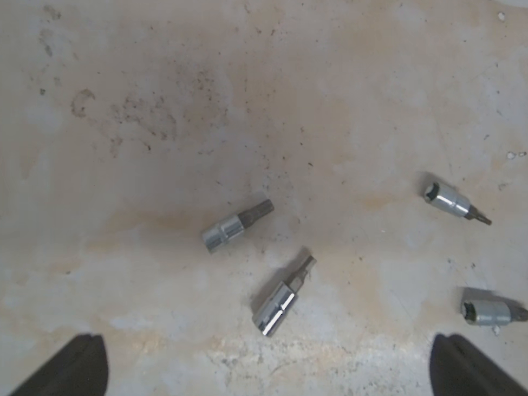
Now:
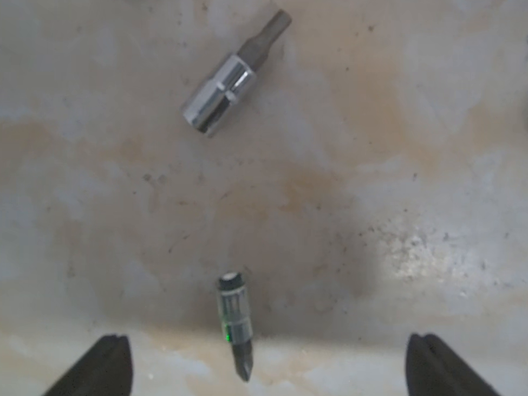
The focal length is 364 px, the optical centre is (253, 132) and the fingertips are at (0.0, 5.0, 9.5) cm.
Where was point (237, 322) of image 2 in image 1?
out of view
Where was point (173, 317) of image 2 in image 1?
out of view
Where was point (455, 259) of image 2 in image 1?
out of view
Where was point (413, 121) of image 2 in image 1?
[390, 312]
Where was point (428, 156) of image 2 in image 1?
[401, 332]
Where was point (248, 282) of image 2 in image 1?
out of view
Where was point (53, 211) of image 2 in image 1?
[158, 390]
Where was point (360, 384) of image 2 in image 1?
out of view
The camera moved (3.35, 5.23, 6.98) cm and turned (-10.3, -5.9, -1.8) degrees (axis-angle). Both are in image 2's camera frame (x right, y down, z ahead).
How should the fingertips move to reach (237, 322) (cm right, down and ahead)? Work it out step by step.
Match in image 1: out of view, so can't triangulate
Depth ≈ 10.8 cm
Right of the camera ≈ -0.5 cm
Down from the camera ≈ 5.3 cm
From the fingertips = (right, down, depth) - fingertips = (-0.5, 5.3, 10.8) - (0.0, 5.0, 9.5) = (-0.5, 0.3, 1.3) cm
Between the fingers? maybe
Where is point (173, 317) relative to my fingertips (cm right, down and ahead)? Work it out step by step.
Match in image 1: out of view, so can't triangulate
Depth ≈ 11.4 cm
Right of the camera ≈ -2.5 cm
Down from the camera ≈ 5.4 cm
From the fingertips = (right, down, depth) - fingertips = (-2.5, 5.4, 11.4) - (0.0, 5.0, 9.5) = (-2.5, 0.4, 1.9) cm
Between the fingers? no
